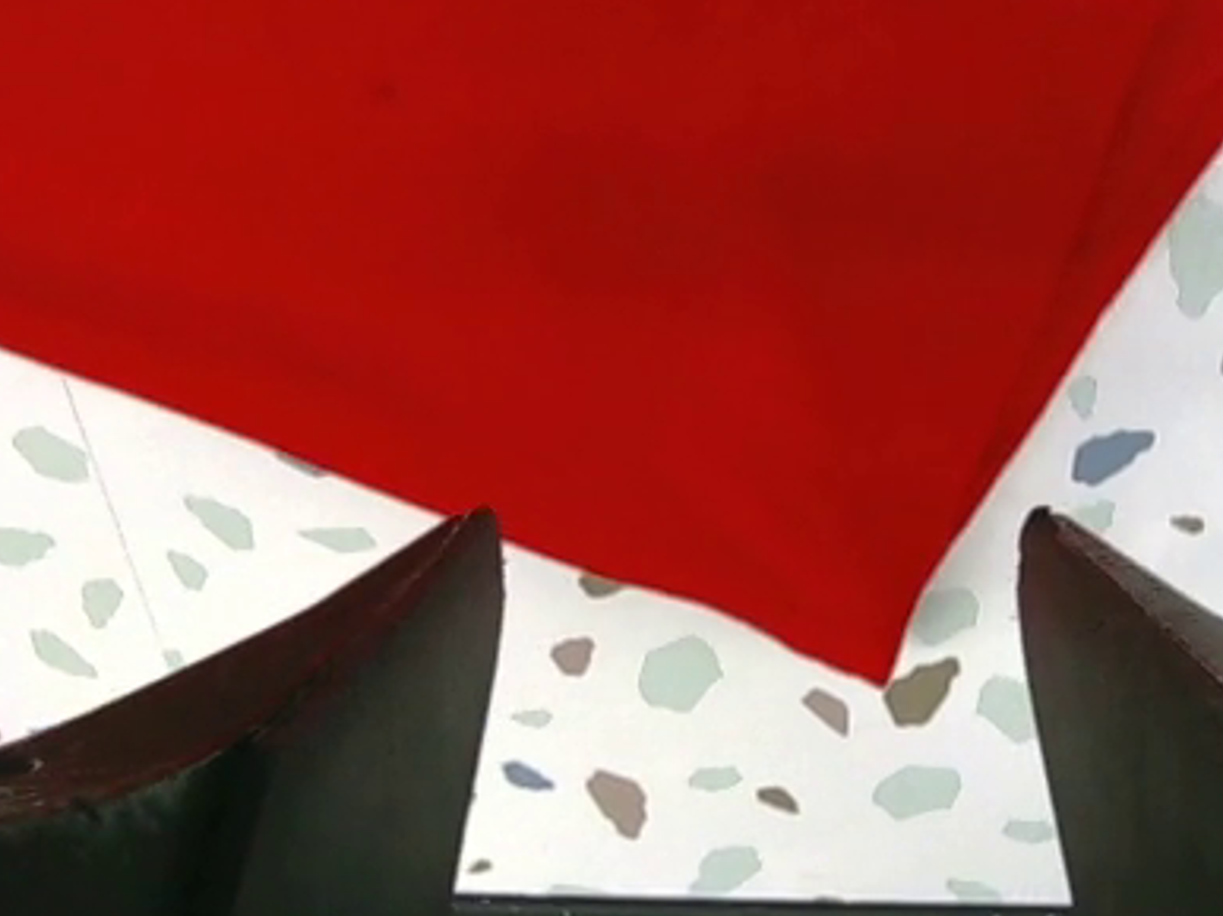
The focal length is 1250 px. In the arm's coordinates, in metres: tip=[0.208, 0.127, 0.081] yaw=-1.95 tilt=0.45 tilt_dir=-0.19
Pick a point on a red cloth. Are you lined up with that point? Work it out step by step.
Red cloth: pixel (611, 77)
Spot straight below the gripper: (799, 321)
Gap right in the image ≈ -0.029 m
Gap up in the image ≈ 0.041 m
Image right, in the arm's axes = (cos(yaw), sin(yaw)) = (cos(-1.95), sin(-1.95)) = (-0.370, -0.929)
Image up, in the arm's axes = (-sin(yaw), cos(yaw)) = (0.929, -0.370)
Move = gap right × image right + gap up × image up = -0.029 × (-0.370, -0.929) + 0.041 × (0.929, -0.370) = (0.049, 0.012) m
New position = tip + move = (0.208, 0.127) + (0.049, 0.012) = (0.257, 0.139) m
Distance to move = √(0.049² + 0.012²) = 0.050 m
Lined up (within 0.02 m)? 0.050 ≥ 0.02, so no
